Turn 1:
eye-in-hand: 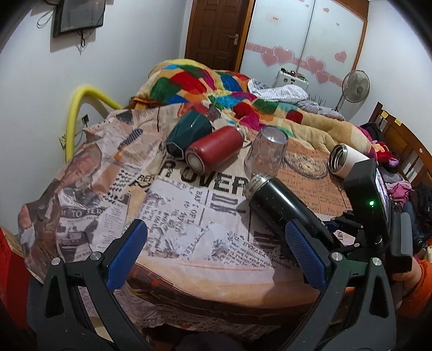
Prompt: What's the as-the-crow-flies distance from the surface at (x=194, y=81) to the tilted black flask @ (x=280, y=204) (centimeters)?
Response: 68.6 cm.

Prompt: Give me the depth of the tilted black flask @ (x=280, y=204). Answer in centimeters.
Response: 20.2 cm.

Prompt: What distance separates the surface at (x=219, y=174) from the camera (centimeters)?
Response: 30.8 cm.

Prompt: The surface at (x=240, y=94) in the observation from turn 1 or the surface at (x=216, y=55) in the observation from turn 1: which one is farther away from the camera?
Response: The surface at (x=216, y=55) in the observation from turn 1.

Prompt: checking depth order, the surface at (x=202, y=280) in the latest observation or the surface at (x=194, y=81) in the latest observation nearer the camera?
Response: The surface at (x=202, y=280) in the latest observation.

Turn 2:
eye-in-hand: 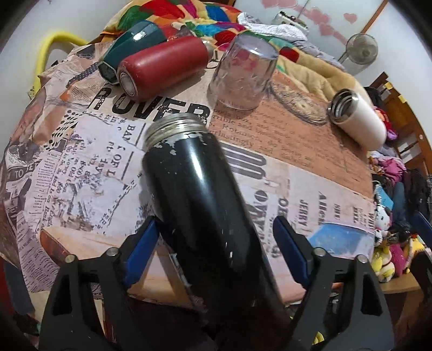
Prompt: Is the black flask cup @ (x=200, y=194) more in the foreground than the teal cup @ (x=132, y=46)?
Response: Yes.

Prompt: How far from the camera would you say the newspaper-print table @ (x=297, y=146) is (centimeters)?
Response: 20.4 cm.

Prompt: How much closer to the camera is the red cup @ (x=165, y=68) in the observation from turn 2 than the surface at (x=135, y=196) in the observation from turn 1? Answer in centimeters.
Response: 18.2 cm.

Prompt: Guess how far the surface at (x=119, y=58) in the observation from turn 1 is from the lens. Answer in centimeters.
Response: 102.1 cm.

